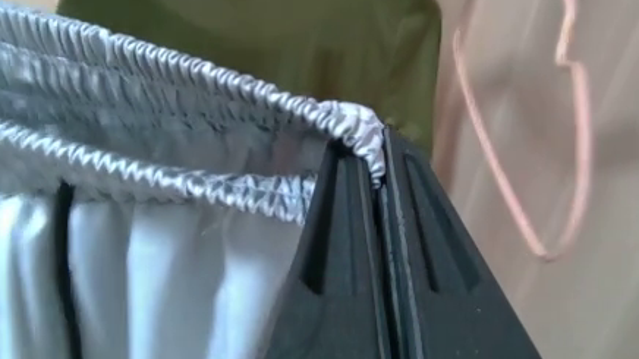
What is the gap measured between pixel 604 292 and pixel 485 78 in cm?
30.4

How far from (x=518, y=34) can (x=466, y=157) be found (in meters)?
0.163

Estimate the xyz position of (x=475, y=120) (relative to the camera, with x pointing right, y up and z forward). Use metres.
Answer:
(0.194, 0.073, 0.584)

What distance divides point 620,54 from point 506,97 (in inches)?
4.87

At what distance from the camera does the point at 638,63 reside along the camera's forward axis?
1.559ft

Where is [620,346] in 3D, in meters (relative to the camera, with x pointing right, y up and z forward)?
(0.383, -0.213, 0.592)

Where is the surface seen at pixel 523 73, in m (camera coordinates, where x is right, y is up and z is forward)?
(0.235, 0.121, 0.535)

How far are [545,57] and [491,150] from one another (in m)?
0.126

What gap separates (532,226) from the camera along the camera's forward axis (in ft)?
1.959

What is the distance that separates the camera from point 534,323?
64.4 centimetres

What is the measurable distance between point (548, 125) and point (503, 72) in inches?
3.19

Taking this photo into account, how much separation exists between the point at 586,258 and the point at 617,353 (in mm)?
139

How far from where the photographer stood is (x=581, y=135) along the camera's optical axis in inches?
20.32

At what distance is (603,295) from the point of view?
581 millimetres

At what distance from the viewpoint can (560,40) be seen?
1.653ft

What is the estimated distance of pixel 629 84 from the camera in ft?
1.594

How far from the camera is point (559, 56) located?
508mm

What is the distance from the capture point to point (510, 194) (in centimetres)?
59.0
